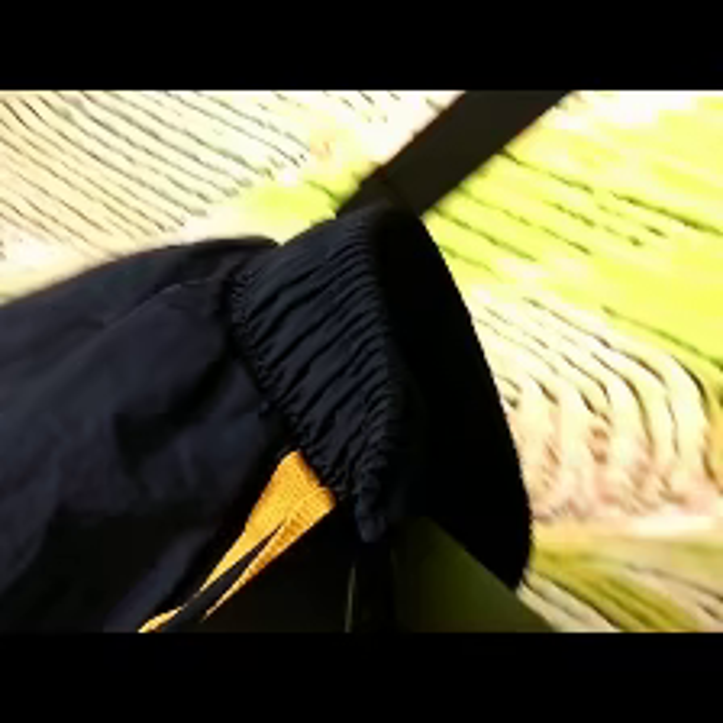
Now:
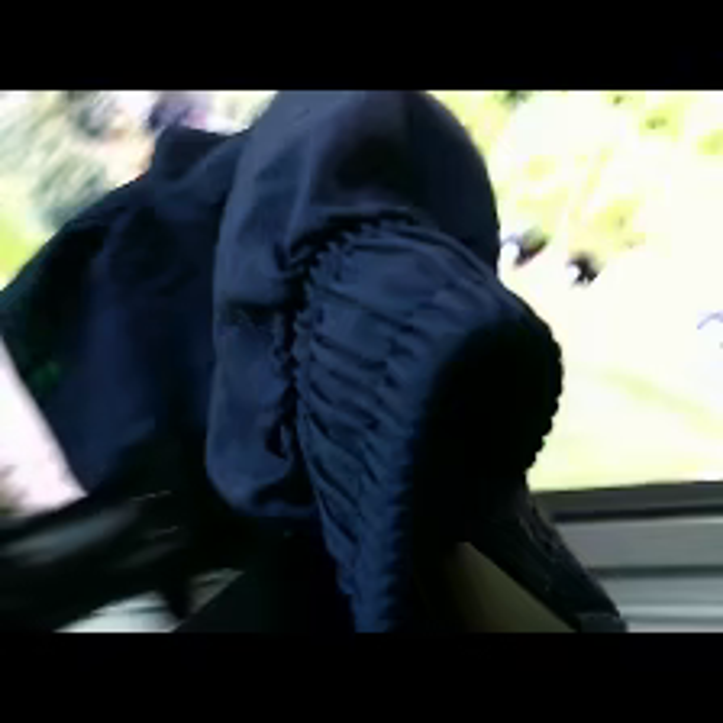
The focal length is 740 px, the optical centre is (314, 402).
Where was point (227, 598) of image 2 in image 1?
on the gripper
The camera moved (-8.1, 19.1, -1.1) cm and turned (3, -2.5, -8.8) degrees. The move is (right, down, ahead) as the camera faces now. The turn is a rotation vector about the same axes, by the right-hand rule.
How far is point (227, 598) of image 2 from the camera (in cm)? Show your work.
Match in image 1: it moves with the camera, so can't triangulate
Depth by eye: about 11.3 cm
